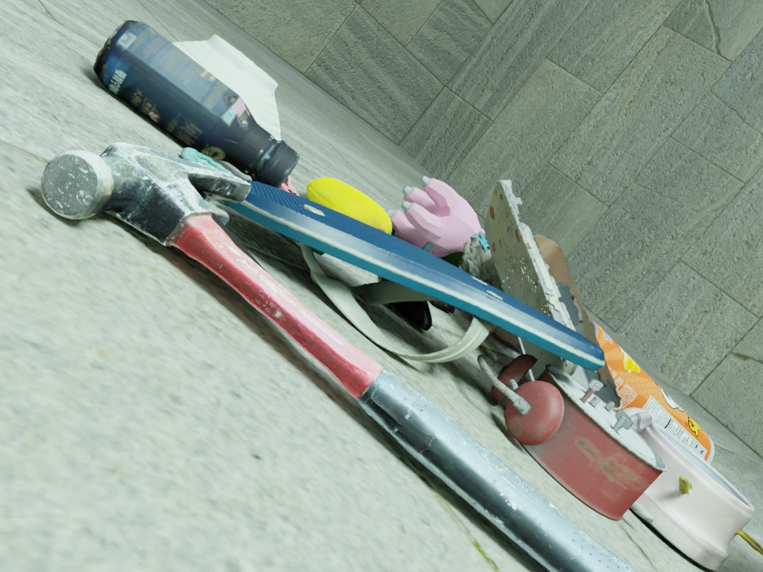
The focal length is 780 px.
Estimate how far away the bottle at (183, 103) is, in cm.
59.4
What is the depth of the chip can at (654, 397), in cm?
81.9
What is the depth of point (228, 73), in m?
0.709
